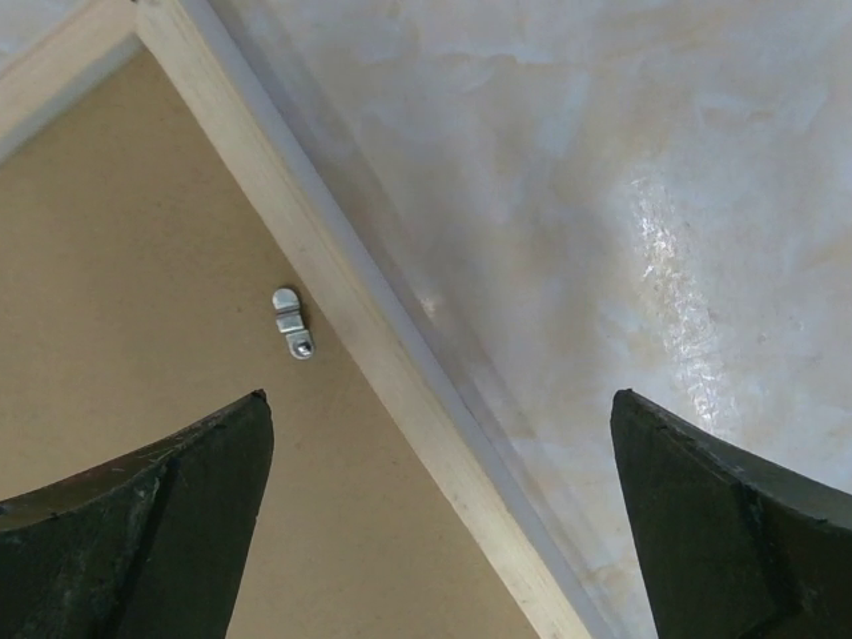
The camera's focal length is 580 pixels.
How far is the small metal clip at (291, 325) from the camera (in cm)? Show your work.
Real span ≈ 2.2 cm
Opposite edges: (280, 289), (302, 358)
Apparent span = √((302 - 280)² + (358 - 289)²) = 72 px
Distance = focal length · real span / apparent span = 580 · 2.2 / 72 = 17.7 cm
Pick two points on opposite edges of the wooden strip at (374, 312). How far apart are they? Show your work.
Real span ≈ 2.0 cm
Opposite edges: (338, 336), (396, 298)
Apparent span = √((396 - 338)² + (336 - 298)²) = 69 px
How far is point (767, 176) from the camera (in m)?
0.161
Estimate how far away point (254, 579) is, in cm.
21.3
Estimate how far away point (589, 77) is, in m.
0.159
